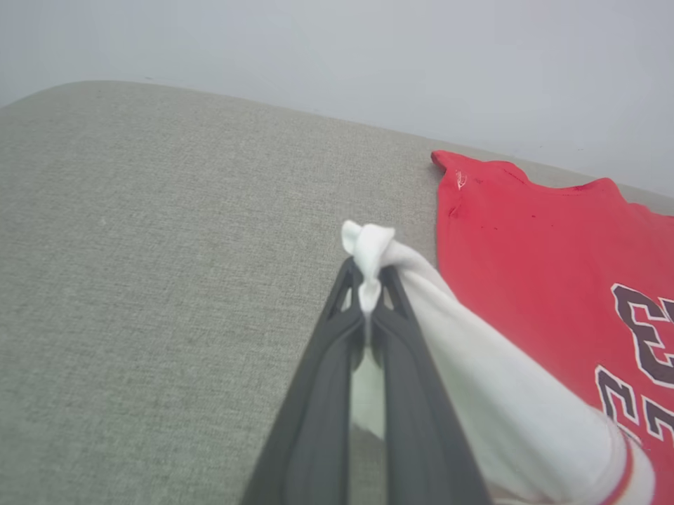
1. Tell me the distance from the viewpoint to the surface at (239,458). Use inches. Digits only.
6.1
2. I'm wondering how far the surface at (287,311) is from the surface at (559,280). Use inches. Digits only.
8.1
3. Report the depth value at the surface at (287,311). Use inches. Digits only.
8.0
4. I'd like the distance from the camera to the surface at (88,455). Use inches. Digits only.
6.0
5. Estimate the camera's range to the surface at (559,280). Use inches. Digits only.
9.7
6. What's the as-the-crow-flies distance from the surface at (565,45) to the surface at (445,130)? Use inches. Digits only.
8.6
